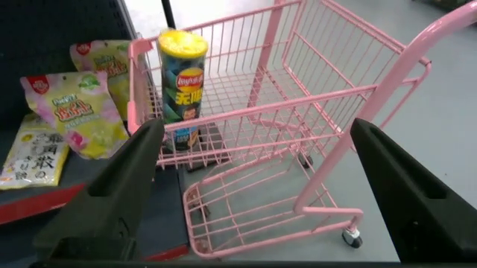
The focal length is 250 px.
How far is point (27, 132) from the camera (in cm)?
62.2
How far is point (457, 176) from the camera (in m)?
1.143
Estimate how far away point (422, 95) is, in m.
1.504
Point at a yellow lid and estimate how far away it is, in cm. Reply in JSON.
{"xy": [182, 44], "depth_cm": 34.7}
